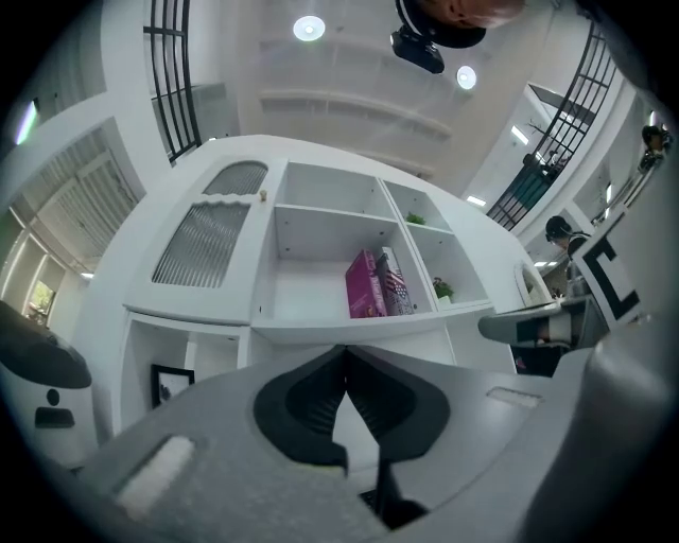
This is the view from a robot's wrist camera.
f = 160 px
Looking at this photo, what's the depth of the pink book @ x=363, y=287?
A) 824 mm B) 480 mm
B
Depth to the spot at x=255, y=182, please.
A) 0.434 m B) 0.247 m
A
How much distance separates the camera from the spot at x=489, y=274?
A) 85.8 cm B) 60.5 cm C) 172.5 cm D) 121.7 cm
A
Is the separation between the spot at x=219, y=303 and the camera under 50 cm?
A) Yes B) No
A
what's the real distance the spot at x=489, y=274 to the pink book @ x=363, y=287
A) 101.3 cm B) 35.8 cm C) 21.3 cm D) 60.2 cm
A
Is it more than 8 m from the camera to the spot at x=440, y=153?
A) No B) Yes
A
